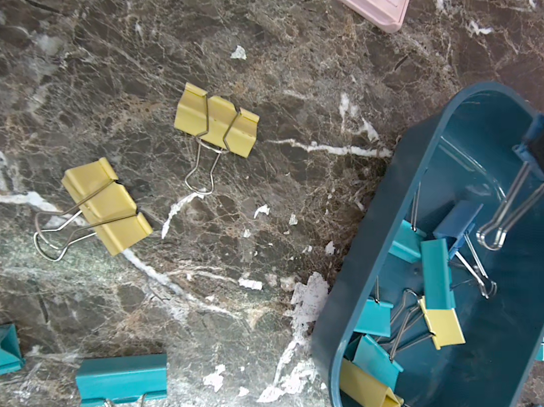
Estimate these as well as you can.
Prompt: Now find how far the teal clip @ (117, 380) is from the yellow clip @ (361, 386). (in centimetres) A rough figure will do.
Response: Approx. 16 centimetres.

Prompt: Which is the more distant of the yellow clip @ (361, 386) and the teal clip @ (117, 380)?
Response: The yellow clip.

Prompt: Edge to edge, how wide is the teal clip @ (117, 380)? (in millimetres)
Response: Approx. 28 millimetres.

